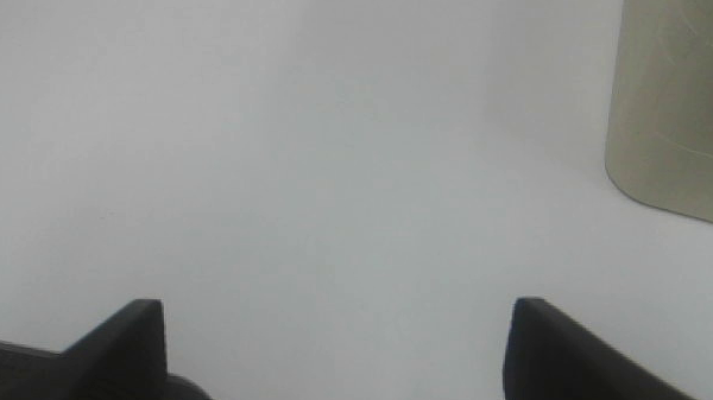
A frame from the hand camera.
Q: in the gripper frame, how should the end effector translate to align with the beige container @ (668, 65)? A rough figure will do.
right 18 cm, up 2 cm
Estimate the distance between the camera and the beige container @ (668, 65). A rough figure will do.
32 cm
